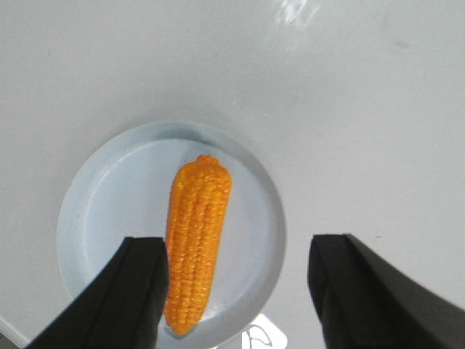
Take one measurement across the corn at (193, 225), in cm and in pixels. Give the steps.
True size ≈ 13.9 cm
Endpoints: (172, 331), (208, 155)
Size in the image = sqrt((208 - 172)^2 + (331 - 155)^2) = 180 px
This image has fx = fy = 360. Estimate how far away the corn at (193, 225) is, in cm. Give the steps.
Depth = focal length * true size / size in the image = 360 * 13.9 / 180 = 27.8 cm
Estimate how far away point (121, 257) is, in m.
0.101
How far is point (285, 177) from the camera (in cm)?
30.5
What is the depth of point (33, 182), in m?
0.309
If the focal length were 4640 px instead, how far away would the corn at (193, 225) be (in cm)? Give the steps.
Depth = focal length * true size / size in the image = 4640 * 13.9 / 180 = 358.3 cm
